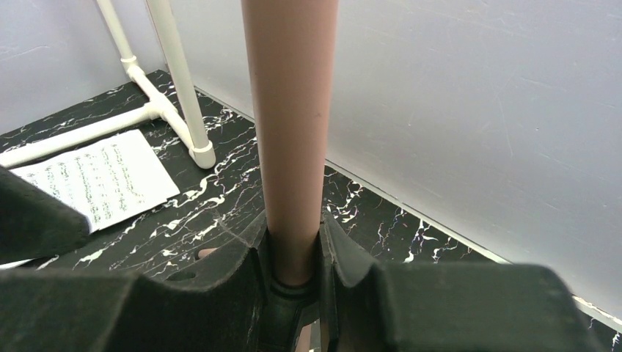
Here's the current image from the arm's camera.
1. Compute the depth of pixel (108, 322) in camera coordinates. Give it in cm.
3.4
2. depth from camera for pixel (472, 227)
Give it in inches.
18.6
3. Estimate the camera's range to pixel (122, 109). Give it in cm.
66.6
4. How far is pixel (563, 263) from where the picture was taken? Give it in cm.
41.7
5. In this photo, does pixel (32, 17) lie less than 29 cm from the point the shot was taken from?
no
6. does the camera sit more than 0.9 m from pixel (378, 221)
no
